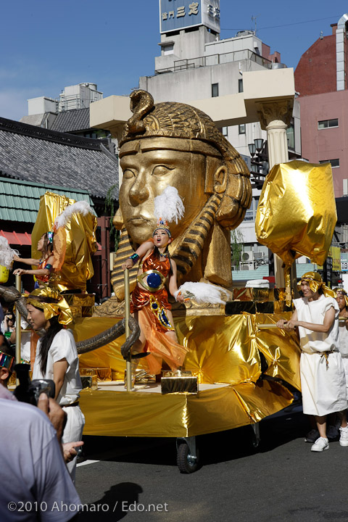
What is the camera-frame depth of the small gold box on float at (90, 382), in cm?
614.1
